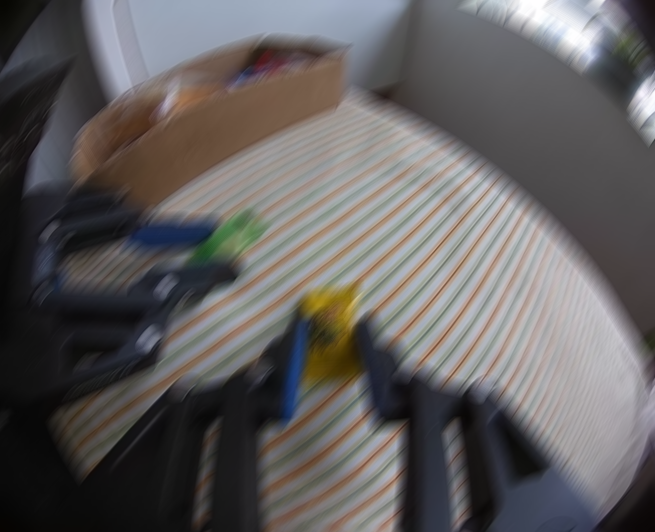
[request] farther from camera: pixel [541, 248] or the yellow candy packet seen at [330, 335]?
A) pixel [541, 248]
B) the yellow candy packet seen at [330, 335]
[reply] A
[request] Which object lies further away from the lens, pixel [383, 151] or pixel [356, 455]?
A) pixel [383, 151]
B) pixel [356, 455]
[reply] A
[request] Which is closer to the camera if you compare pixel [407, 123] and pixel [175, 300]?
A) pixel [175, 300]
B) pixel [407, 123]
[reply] A
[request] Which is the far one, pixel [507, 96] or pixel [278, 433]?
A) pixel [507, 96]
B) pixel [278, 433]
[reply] A
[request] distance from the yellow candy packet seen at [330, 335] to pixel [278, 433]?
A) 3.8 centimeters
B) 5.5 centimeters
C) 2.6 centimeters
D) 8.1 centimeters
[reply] B
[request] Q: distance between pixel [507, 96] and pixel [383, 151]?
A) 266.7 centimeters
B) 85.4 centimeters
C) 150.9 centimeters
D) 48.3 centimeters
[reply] D
